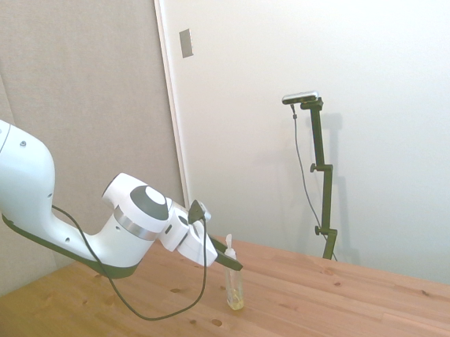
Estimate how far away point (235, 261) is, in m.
0.718
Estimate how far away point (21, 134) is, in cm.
43.4
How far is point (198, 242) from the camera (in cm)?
62.3
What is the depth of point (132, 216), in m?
0.551
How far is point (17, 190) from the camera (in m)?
0.425
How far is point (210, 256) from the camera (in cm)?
63.0
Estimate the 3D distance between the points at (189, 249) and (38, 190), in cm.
30.1
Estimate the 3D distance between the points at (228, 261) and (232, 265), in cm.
1.5
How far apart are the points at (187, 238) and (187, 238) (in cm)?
0.2
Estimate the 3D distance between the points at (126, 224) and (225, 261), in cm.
26.5
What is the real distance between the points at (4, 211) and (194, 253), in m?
0.337
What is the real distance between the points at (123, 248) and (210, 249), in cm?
17.3
